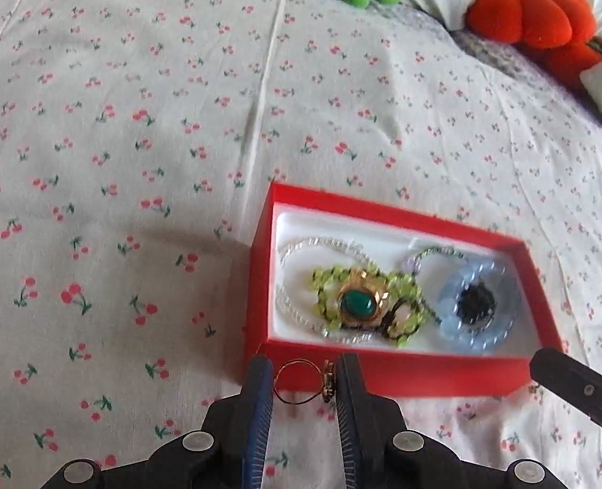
Input: How far off is the red box at pixel <394, 374> from whoever took this picture?
Output: 18 centimetres
Input: Tell me how far into the scene the surface at <323, 289> sits, measured from the camera.
Output: 19 centimetres
Input: Which of the surface at <389, 209> and the surface at <42, 424> is at the front, depth-wise?
Output: the surface at <42, 424>
Input: How far apart, point to point, are the red box at pixel <394, 374> and the cherry-print bed at pixel <95, 166>?
Output: 22 centimetres
Input: For the log: distance between the surface at <323, 289> and the surface at <114, 394>?
Output: 11 centimetres
Input: what is distance of the cherry-print bed at pixel <95, 166> to the camera
Output: 24 centimetres
Input: depth of the surface at <315, 358>
Output: 16 centimetres
Input: Compute the norm of the vector from the surface at <315, 358> to the surface at <42, 424>.
Output: 14 centimetres
